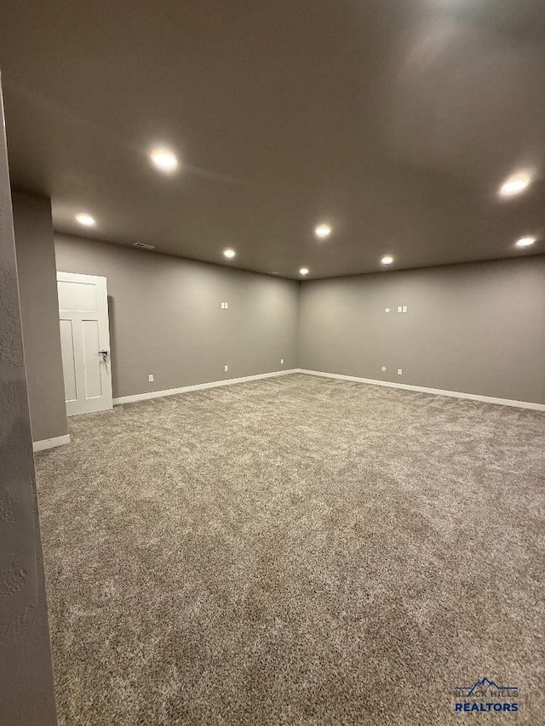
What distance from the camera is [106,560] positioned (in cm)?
172

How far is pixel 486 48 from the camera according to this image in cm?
128

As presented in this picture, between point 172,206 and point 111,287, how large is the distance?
7.32 feet

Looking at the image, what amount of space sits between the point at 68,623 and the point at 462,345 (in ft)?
21.1

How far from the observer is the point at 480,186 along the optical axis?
254 cm

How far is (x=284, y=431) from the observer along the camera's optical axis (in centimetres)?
378

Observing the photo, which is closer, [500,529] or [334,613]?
[334,613]

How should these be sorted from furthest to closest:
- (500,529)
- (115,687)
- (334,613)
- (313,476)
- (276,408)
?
(276,408) → (313,476) → (500,529) → (334,613) → (115,687)

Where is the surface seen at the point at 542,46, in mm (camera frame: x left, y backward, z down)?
(-1136, -1274, -1336)

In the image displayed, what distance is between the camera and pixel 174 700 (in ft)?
3.55

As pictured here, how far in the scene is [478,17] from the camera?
1.14 m

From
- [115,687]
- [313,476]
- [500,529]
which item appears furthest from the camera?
[313,476]

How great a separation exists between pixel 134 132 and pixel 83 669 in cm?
276

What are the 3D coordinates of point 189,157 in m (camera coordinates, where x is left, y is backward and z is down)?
(0.60, -2.19, -1.49)

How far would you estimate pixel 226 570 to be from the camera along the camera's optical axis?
1650mm

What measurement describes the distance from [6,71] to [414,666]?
319 cm

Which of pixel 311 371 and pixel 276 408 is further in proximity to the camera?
pixel 311 371

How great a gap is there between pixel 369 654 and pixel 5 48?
3017 mm

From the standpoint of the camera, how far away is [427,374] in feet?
20.2

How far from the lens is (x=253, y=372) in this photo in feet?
23.6

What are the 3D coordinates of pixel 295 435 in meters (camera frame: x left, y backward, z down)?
(-0.28, -3.67, 0.88)

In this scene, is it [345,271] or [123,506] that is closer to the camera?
[123,506]

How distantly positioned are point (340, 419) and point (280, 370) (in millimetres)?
3710
